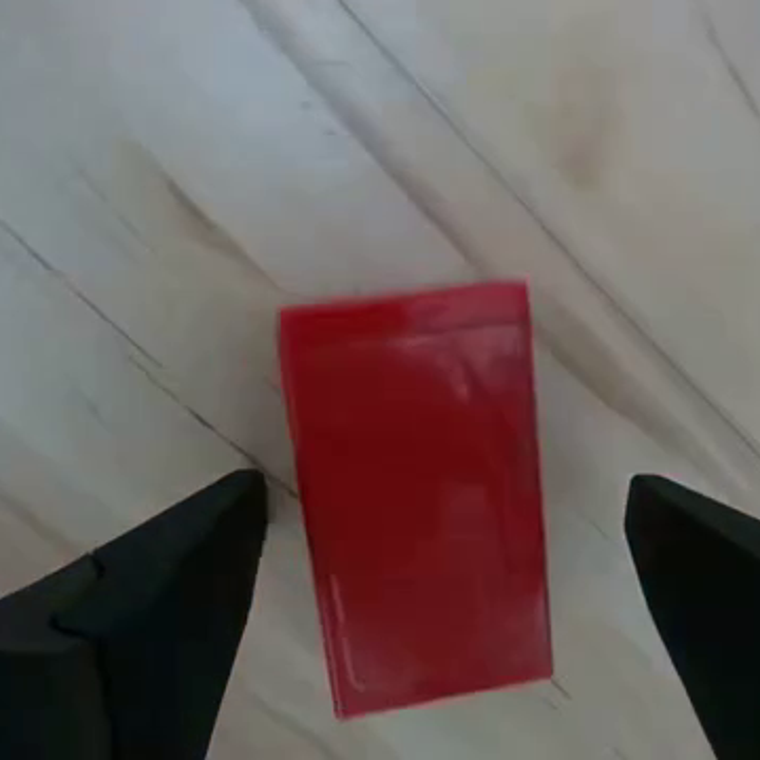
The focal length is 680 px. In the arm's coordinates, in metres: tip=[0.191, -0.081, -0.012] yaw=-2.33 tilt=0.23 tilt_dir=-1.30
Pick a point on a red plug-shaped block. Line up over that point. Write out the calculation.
Red plug-shaped block: at (408, 366)
Spot straight below the gripper: (448, 498)
Error right in the image: about -0.008 m
Error up in the image: about 0.021 m
Image right, in the arm's axes = (cos(yaw), sin(yaw)) = (cos(-2.33), sin(-2.33)) = (-0.688, -0.725)
Image up, in the arm's axes = (-sin(yaw), cos(yaw)) = (0.725, -0.688)
Move = error right * image right + error up * image up = -0.008 * (-0.688, -0.725) + 0.021 * (0.725, -0.688) = (0.021, -0.009) m
Goal = tip + move = (0.191, -0.081) + (0.021, -0.009) = (0.212, -0.090) m
Distance to move = sqrt(0.021^2 + (-0.009)^2) = 0.023 m
Lined up already (within 0.02 m)? 0.023 >= 0.02, so no
